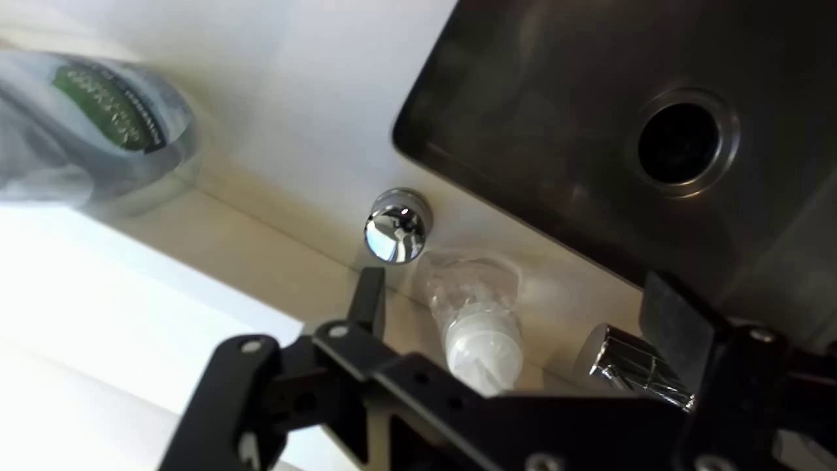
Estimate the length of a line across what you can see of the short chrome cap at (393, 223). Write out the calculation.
Physical size ≈ 4.0 cm
Edges: (369, 215), (427, 236)
Size in pixels = √((427 − 369)² + (236 − 215)²) = 62 px
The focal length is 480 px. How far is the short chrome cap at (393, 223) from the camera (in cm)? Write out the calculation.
Distance = focal length × physical size ÷ size in pixels = 480 × 4.0 ÷ 62 = 31.0 cm
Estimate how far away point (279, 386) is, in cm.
10.7
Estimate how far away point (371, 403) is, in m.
0.095
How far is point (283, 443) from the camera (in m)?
0.118
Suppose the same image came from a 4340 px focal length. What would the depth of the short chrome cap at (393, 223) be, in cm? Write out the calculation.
Distance = focal length × physical size ÷ size in pixels = 4340 × 4.0 ÷ 62 = 280.0 cm
